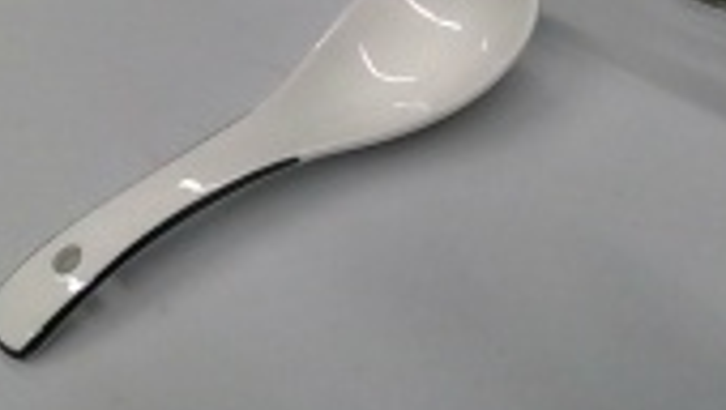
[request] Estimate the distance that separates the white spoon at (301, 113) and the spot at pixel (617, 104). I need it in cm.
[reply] 6.7 cm
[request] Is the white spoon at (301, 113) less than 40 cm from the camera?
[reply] yes
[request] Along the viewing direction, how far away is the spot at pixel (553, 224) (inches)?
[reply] 7.3 in
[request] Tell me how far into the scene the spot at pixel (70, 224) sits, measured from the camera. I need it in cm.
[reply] 19.5 cm
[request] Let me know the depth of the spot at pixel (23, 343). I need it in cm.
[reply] 17.2 cm
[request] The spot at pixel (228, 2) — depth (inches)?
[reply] 9.4 in
